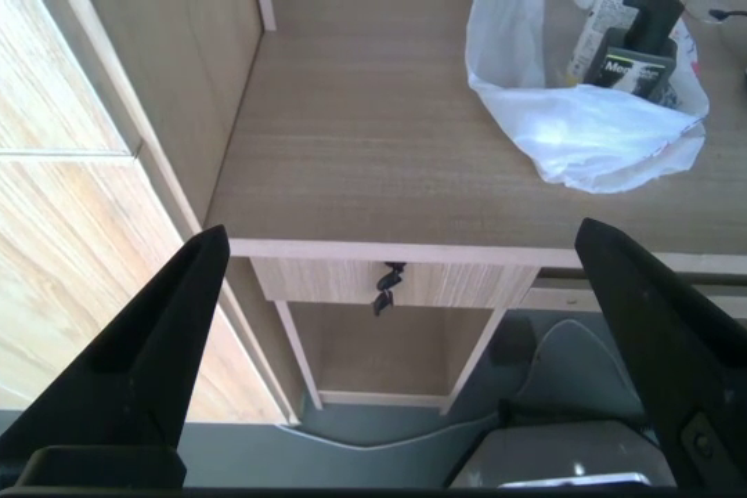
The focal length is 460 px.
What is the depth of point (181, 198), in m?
0.358
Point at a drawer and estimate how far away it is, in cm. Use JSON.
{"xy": [305, 281], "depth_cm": 47.8}
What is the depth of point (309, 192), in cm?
42.4
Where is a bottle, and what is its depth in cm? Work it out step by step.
Pixel: (632, 62)
Endpoints: (605, 34), (676, 53)
Apparent size = sqrt((676 - 605)^2 + (53 - 34)^2) = 73 px
True size: about 5.9 cm
Depth = focal length * true size / apparent size = 460 * 5.9 / 73 = 37.2 cm
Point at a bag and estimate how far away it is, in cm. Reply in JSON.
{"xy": [605, 140], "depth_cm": 38.6}
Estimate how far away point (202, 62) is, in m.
0.386
